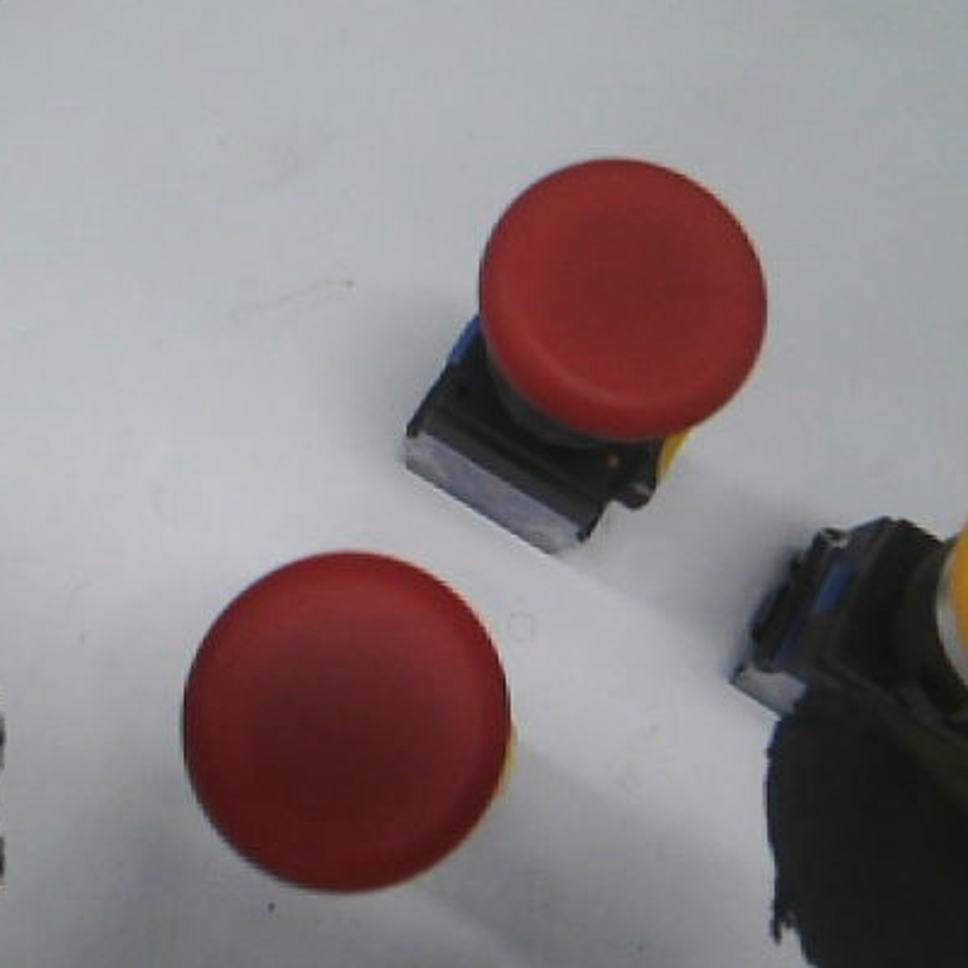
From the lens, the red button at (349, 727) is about 0.137 m away.
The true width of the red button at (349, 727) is 0.038 m.
